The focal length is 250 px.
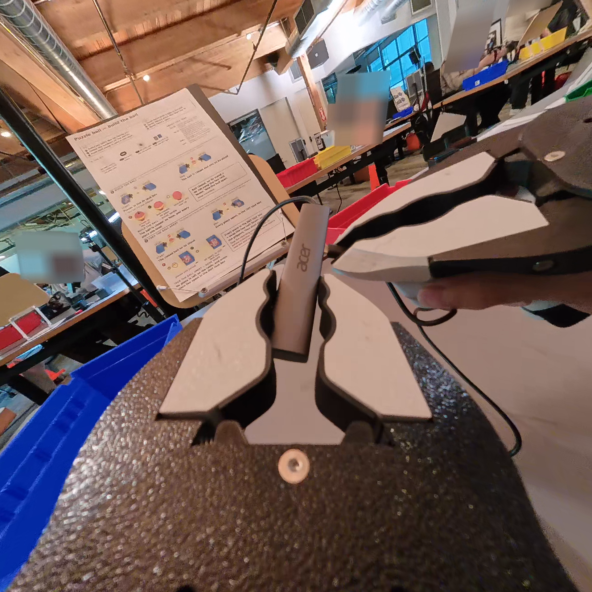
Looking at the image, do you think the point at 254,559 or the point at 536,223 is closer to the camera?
the point at 254,559

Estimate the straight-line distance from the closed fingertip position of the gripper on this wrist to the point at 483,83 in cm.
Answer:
356.1

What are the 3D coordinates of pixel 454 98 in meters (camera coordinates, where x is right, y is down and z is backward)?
(1.658, -2.063, -2.590)

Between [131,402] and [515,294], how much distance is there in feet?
0.503

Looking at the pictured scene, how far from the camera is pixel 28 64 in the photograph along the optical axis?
2.689 metres

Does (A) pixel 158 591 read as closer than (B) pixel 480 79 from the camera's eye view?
Yes

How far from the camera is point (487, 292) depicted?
0.116 meters

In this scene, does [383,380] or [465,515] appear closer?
[465,515]

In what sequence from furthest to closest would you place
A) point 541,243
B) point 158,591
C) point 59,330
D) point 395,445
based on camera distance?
point 59,330
point 541,243
point 395,445
point 158,591

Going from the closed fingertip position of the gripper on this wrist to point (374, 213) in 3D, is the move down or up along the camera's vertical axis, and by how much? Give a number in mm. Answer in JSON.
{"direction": "up", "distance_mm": 38}

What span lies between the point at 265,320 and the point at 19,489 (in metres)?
0.436

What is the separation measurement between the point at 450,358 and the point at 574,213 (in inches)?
8.40

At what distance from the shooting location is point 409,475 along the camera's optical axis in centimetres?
4.8

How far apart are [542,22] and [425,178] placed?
12.587 ft

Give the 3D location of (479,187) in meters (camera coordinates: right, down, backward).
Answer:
(0.090, -0.053, -0.121)

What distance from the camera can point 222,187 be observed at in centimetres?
54.0

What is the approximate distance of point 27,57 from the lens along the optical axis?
261.0 centimetres

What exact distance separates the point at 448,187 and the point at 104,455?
167mm

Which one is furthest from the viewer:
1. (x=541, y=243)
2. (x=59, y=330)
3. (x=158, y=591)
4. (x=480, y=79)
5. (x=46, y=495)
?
(x=480, y=79)

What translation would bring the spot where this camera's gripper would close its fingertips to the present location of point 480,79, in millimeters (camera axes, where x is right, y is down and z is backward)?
(1787, -2086, -2261)

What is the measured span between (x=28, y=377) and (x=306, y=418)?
2.763 m

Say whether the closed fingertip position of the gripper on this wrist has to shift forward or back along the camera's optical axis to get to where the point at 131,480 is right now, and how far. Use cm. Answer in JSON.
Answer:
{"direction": "back", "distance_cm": 9.3}

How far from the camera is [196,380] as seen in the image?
7.0 centimetres

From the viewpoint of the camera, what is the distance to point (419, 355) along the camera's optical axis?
78 millimetres

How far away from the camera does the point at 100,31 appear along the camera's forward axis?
3.013 m

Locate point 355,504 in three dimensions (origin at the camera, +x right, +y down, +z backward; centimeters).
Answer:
(1.1, 3.7, -4.4)

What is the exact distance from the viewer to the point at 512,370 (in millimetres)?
230
